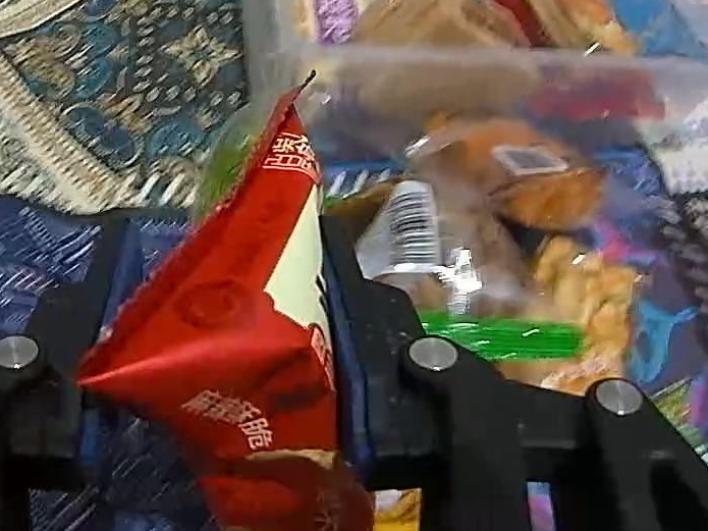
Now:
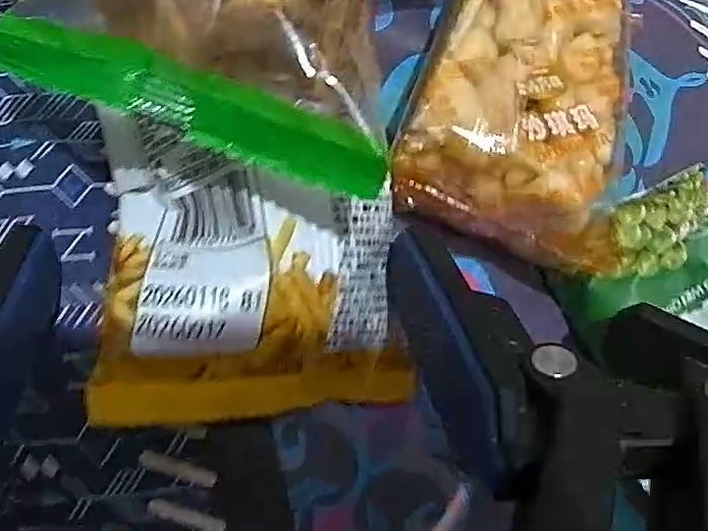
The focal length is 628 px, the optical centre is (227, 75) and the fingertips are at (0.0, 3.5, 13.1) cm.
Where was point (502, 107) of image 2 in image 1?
[555, 361]
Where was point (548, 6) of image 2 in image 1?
[586, 287]
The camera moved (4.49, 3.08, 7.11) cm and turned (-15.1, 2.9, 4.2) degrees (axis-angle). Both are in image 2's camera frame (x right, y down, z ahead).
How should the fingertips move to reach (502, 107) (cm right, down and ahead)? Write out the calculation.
Match in image 1: (555, 361)
Lens distortion: too large to triangulate
Depth ~ 12.0 cm
Right of the camera ~ 5.6 cm
Down from the camera ~ 0.7 cm
Offset = (right, down, depth) - fingertips = (5.6, 0.7, 12.0) - (0.0, 3.5, 13.1) = (5.6, -2.8, -1.1) cm
If I closed now, would that point be between the fingertips? no
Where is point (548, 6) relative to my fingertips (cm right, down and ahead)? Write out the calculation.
Match in image 1: (586, 287)
Lens distortion: too large to triangulate
Depth ~ 13.7 cm
Right of the camera ~ 7.8 cm
Down from the camera ~ -1.7 cm
Offset = (right, down, depth) - fingertips = (7.8, -1.7, 13.7) - (0.0, 3.5, 13.1) = (7.8, -5.2, 0.6) cm
If I closed now, would that point be between the fingertips? no
